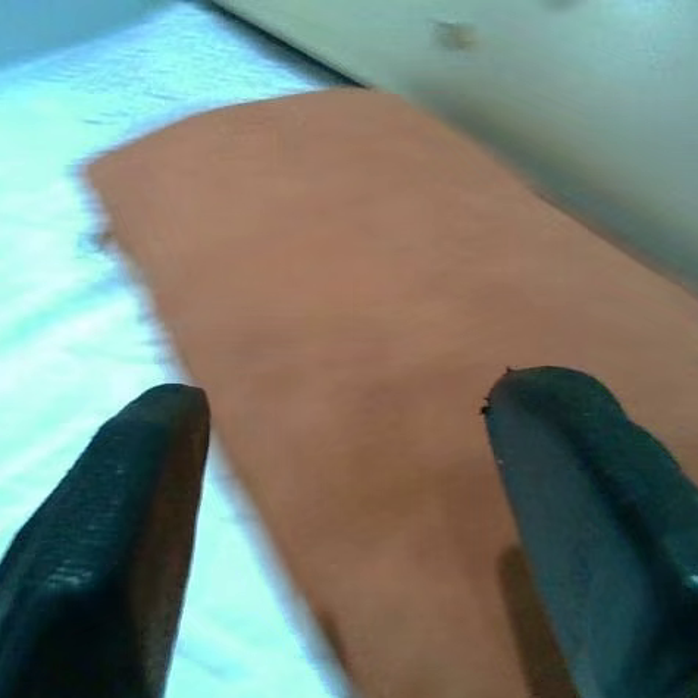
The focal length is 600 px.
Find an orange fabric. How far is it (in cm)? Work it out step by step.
Pixel: (350, 268)
Opposite edges: (238, 474), (637, 263)
Apparent size = sqrt((637 - 238)**2 + (474 - 263)**2) = 451 px
True size ~ 18.5 cm
Distance = focal length * true size / apparent size = 600 * 18.5 / 451 = 24.6 cm
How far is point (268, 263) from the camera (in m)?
0.27
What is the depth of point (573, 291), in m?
0.23
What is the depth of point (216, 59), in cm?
63.7
